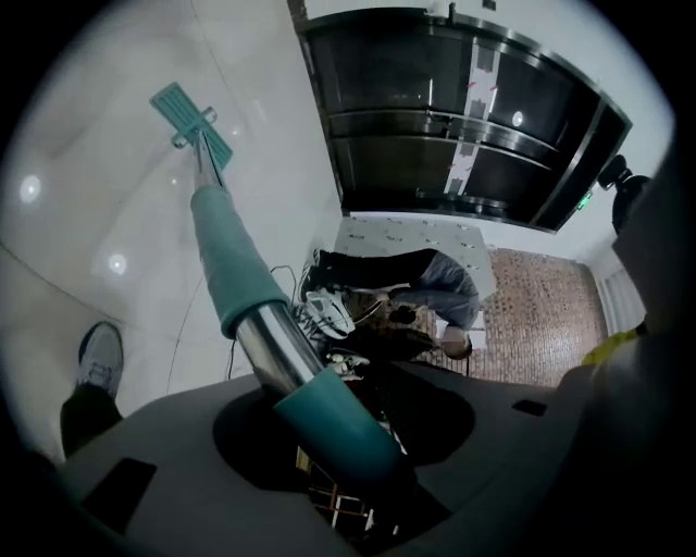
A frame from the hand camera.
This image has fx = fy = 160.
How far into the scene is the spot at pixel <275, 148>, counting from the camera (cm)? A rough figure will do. 68 cm, roughly.
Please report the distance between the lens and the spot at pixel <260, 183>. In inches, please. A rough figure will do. Close to 25 in.
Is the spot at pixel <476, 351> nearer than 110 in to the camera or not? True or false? True
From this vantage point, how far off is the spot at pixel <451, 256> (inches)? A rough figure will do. The camera is 62 in from the spot at pixel <451, 256>.
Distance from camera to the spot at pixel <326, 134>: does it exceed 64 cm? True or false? True
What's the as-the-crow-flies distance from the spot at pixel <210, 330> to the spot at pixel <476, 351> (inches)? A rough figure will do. 88 in or so.
